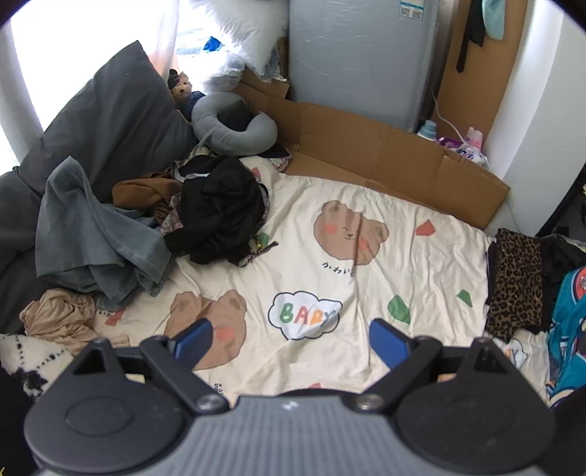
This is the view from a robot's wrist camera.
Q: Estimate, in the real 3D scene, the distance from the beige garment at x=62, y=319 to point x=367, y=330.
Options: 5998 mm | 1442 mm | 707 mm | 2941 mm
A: 707 mm
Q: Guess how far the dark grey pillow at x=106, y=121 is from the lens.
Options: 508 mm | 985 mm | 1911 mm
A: 508 mm
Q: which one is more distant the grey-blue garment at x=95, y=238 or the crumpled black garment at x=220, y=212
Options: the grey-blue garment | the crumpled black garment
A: the crumpled black garment
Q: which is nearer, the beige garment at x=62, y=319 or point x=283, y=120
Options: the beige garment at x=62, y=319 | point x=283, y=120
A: the beige garment at x=62, y=319
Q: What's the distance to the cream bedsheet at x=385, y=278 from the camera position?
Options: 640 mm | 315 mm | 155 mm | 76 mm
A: 640 mm
